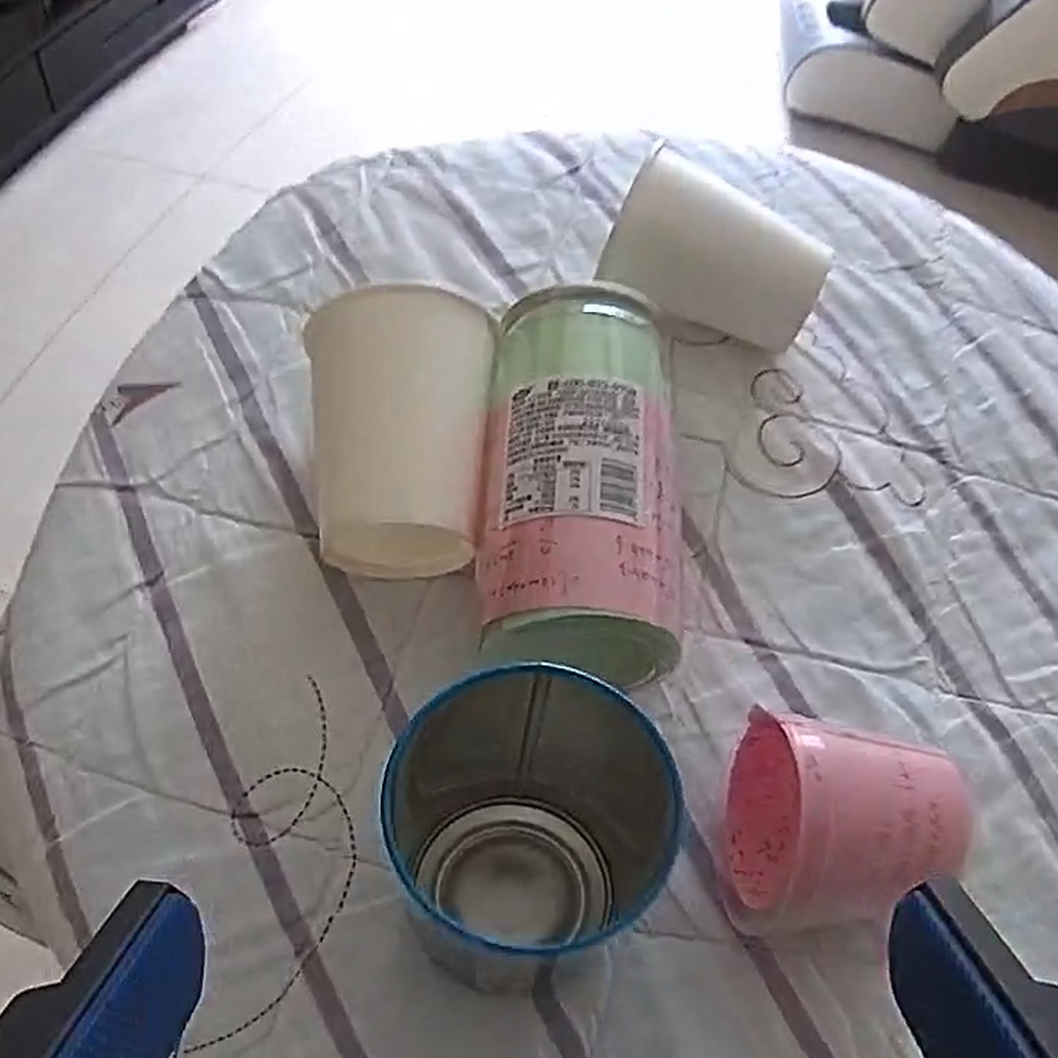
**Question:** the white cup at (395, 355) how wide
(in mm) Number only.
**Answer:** 58

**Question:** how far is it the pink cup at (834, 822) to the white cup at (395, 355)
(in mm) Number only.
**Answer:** 202

